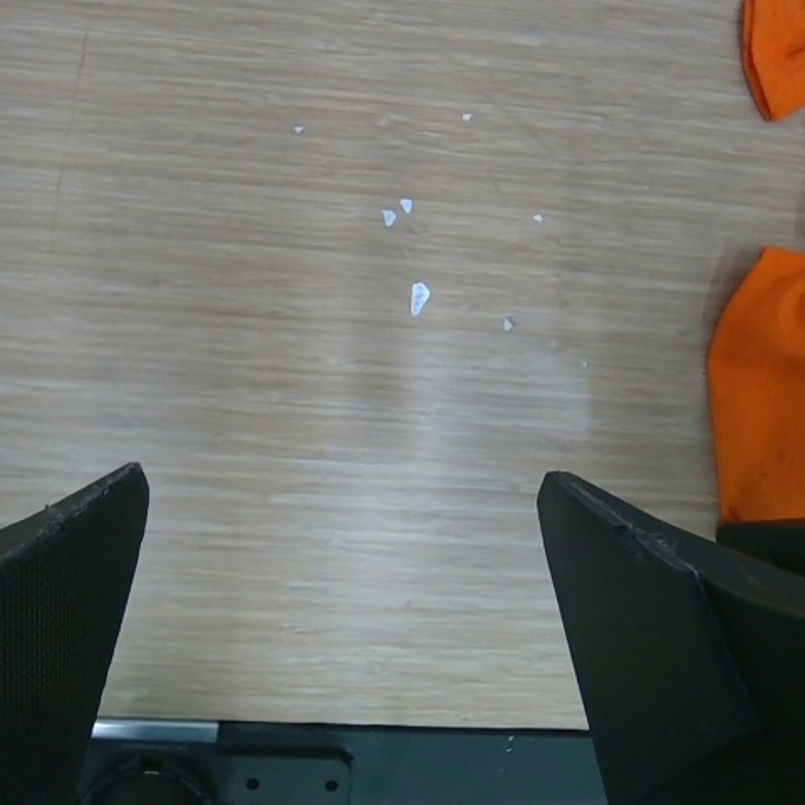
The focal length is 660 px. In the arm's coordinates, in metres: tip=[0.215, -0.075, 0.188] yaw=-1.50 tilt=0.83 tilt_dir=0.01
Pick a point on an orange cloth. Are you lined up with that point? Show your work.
Orange cloth: at (804, 353)
Where the gripper would land if lowered straight down: (328, 425)
Offset right in the picture: about 0.238 m
Offset up in the picture: about 0.037 m
Picture right, in the arm's axes = (cos(yaw), sin(yaw)) = (cos(-1.50), sin(-1.50)) = (0.071, -0.997)
Picture up, in the arm's axes = (-sin(yaw), cos(yaw)) = (0.997, 0.071)
Move = offset right * picture right + offset up * picture up = 0.238 * (0.071, -0.997) + 0.037 * (0.997, 0.071) = (0.054, -0.235) m
Target = tip + move = (0.215, -0.075) + (0.054, -0.235) = (0.269, -0.310) m
Length of the move = sqrt(0.054^2 + (-0.235)^2) = 0.241 m
Lined up (within 0.02 m)? 0.241 >= 0.02, so no
